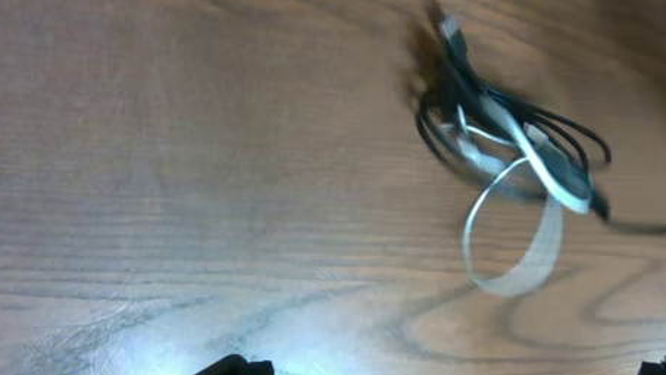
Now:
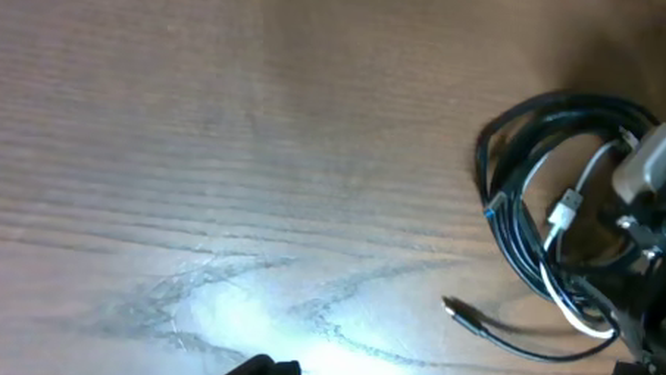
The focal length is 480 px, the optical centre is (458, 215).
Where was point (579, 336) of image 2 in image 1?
[477, 344]
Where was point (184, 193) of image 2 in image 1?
[98, 247]
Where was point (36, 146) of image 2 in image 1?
out of view
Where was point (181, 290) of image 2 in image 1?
[99, 337]
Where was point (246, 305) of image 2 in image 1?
[163, 344]
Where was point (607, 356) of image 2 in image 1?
[507, 359]
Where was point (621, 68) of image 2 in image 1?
hidden
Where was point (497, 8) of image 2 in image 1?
[372, 70]
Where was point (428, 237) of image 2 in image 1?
[330, 267]
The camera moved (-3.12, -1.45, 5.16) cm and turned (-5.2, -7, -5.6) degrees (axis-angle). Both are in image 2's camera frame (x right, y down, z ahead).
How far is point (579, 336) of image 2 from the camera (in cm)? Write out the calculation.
In image 1: (477, 344)
Lens distortion: small
Without the rotation = (477, 344) rotated by (5.2, 7, 5.6) degrees = (525, 303)
Disparity in x = 525 - 579 = -54 px
Pixels from centre = 525 - 458 = 67 px
Depth = (focal length * move right - pixels from centre * move ahead) / disparity = (480 * (-3.12) - 67 * 5.16) / (-54) = (-1497.6 - 345.72) / (-54) = -1843.32 / (-54) = 34.1 cm
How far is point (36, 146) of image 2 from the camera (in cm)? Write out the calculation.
In image 1: out of view, so can't triangulate
Estimated depth ≈ 22.6 cm
